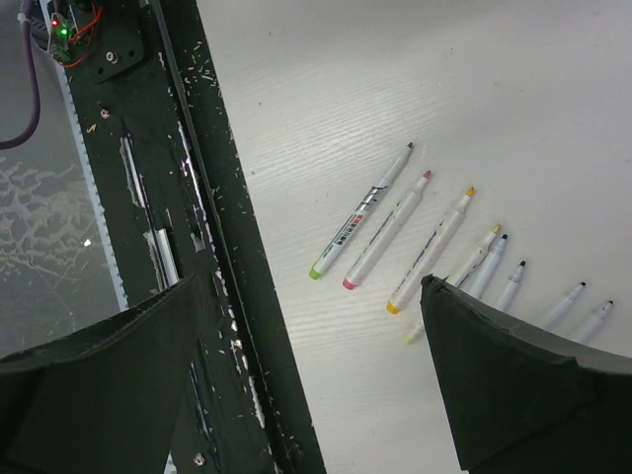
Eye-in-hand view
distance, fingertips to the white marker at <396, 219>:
158 mm
